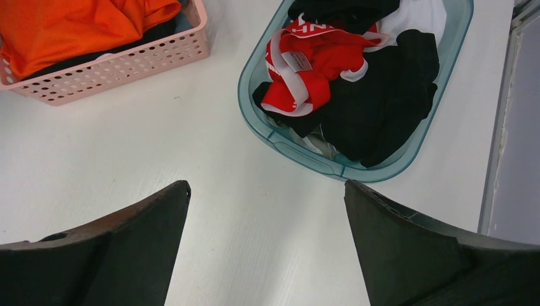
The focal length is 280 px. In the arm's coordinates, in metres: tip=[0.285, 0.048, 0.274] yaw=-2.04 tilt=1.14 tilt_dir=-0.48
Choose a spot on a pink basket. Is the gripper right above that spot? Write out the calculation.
Pink basket: pixel (56, 88)
Where the gripper would land: (265, 209)
Offset right in the image ≈ -0.302 m
Offset up in the image ≈ 0.169 m
Image right, in the arm's axes = (cos(yaw), sin(yaw)) = (cos(-2.04), sin(-2.04)) = (-0.452, -0.892)
Image up, in the arm's axes = (-sin(yaw), cos(yaw)) = (0.892, -0.452)
Move = offset right · image right + offset up · image up = -0.302 · (-0.452, -0.892) + 0.169 · (0.892, -0.452) = (0.287, 0.193) m
Target = tip + move = (0.285, 0.048) + (0.287, 0.193) = (0.572, 0.241) m
Length of the move = √(0.287² + 0.193²) = 0.346 m
Lined up (within 0.02 m)? 0.346 ≥ 0.02, so no
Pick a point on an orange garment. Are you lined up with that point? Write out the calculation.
Orange garment: pixel (53, 30)
Where the gripper would land: (265, 209)
Offset right in the image ≈ -0.282 m
Offset up in the image ≈ 0.228 m
Image right, in the arm's axes = (cos(yaw), sin(yaw)) = (cos(-2.04), sin(-2.04)) = (-0.452, -0.892)
Image up, in the arm's axes = (-sin(yaw), cos(yaw)) = (0.892, -0.452)
Move = offset right · image right + offset up · image up = -0.282 · (-0.452, -0.892) + 0.228 · (0.892, -0.452) = (0.331, 0.148) m
Target = tip + move = (0.285, 0.048) + (0.331, 0.148) = (0.616, 0.196) m
Length of the move = √(0.331² + 0.148²) = 0.363 m
Lined up (within 0.02 m)? 0.363 ≥ 0.02, so no
